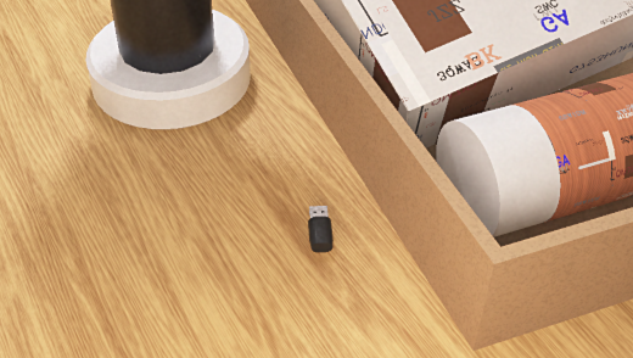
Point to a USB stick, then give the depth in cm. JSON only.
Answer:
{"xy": [320, 229], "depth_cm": 54.9}

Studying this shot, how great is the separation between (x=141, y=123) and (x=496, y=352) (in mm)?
300

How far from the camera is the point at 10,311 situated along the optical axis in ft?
1.669

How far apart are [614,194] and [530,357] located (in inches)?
4.71

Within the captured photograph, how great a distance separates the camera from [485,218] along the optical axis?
1.734 ft

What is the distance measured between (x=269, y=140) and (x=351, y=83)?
0.088 m

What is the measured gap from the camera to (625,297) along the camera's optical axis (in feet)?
1.712

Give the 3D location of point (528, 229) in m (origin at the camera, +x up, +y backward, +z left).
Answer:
(-0.032, -0.562, -0.135)

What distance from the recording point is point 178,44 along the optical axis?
2.011ft

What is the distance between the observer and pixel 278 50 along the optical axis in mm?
709

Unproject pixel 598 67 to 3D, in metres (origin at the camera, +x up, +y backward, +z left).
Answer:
(0.079, -0.630, -0.199)

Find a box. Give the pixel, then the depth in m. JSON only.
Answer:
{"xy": [496, 0], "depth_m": 0.579}

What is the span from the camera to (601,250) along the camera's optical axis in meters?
0.475

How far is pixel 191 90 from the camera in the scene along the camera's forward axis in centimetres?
61.5

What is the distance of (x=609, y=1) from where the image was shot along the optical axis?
1.897 feet
